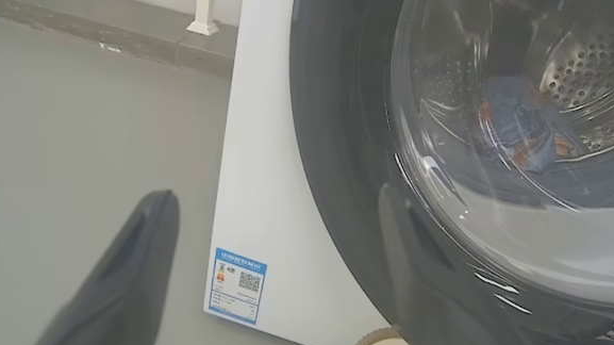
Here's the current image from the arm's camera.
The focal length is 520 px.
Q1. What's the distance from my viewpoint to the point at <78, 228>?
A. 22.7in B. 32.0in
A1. B

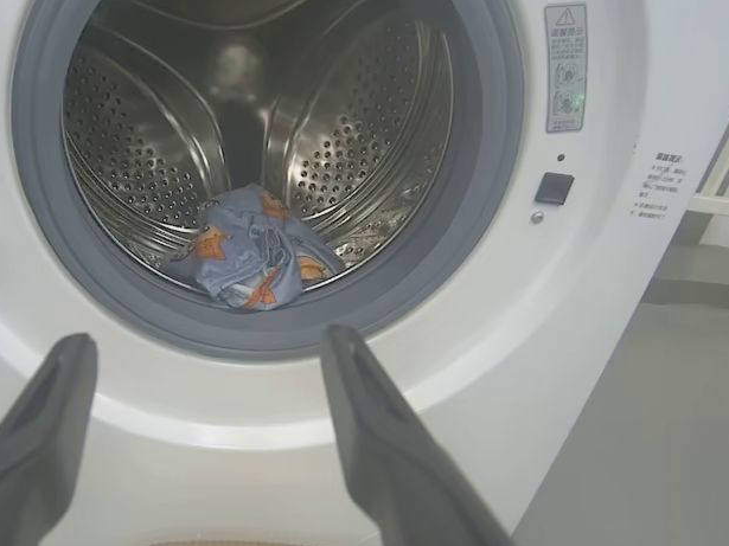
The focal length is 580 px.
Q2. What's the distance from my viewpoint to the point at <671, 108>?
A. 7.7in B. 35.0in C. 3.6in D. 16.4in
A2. D

